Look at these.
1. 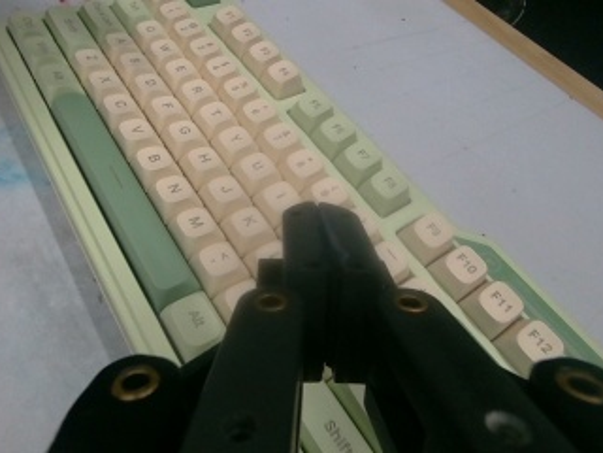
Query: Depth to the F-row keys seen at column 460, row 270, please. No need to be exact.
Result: Somewhere near 0.17 metres.
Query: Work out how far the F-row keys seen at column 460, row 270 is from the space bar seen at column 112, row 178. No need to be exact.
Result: My estimate is 0.15 metres.
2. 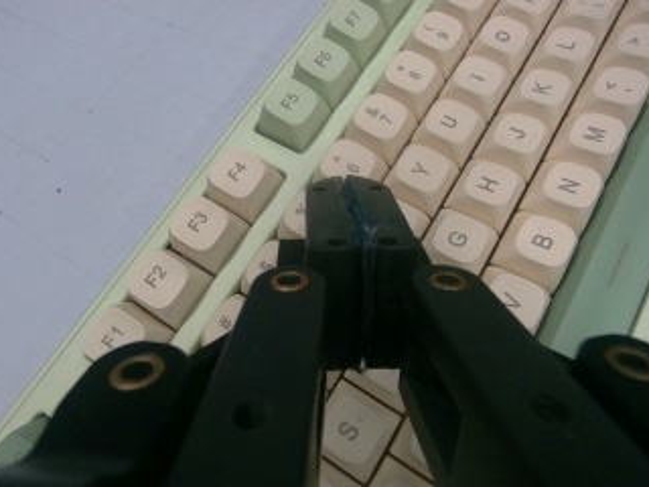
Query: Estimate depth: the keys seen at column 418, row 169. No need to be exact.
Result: Approximately 0.13 metres.
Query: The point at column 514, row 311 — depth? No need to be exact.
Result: Roughly 0.11 metres from the viewpoint.
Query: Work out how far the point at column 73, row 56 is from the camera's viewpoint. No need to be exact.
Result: Depth: 0.23 metres.
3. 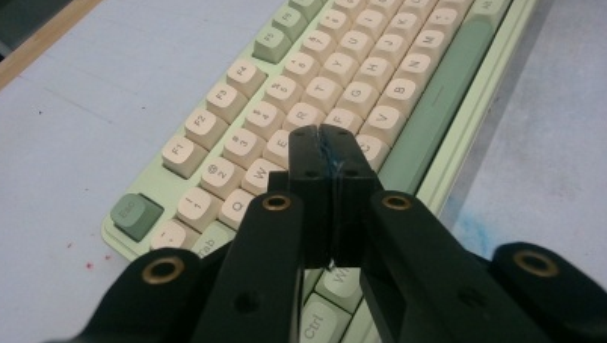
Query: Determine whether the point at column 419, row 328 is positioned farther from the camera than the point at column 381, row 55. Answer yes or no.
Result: No.
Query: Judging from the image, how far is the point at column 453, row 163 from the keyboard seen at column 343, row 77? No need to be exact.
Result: Roughly 0.07 metres in a straight line.
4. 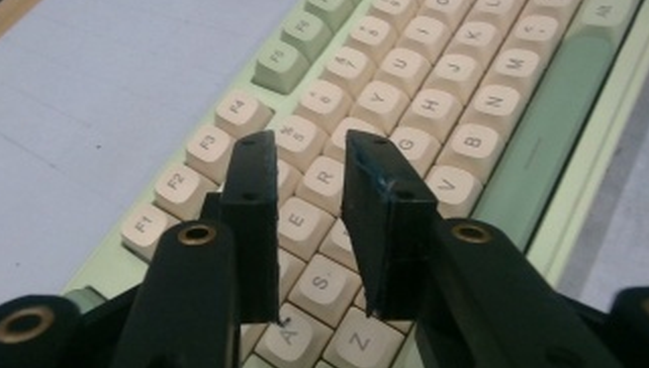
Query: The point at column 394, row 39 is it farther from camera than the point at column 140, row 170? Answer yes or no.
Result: No.
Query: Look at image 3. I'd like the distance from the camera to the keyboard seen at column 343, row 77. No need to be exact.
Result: 0.18 metres.
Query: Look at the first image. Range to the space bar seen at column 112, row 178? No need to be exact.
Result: Around 0.16 metres.
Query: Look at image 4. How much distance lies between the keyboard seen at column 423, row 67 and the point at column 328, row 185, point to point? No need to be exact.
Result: Best guess: 0.06 metres.
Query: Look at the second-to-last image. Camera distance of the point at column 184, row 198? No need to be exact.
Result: It's about 0.15 metres away.
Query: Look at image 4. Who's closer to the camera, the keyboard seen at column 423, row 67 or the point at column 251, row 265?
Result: The point at column 251, row 265 is nearer the lens.
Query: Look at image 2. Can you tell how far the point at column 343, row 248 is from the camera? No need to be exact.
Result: The depth is 0.08 metres.
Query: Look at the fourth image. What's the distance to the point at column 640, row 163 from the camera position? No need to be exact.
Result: Close to 0.17 metres.
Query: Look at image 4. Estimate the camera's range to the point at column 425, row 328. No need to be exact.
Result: It's 0.09 metres away.
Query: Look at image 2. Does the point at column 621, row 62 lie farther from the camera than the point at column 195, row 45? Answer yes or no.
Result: No.
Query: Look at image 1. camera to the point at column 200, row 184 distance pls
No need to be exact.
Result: 0.18 metres, roughly.
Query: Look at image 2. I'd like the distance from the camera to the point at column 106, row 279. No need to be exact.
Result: The point at column 106, row 279 sits about 0.17 metres away.
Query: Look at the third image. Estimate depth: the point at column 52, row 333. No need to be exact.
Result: Maybe 0.17 metres.
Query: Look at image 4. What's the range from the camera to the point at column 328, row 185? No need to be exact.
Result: It's about 0.15 metres away.
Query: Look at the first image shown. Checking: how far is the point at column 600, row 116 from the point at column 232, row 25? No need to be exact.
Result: I get 0.33 metres.
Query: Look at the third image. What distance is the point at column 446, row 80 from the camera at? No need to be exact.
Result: Estimated at 0.16 metres.
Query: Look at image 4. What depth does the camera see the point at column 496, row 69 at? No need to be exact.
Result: 0.17 metres or so.
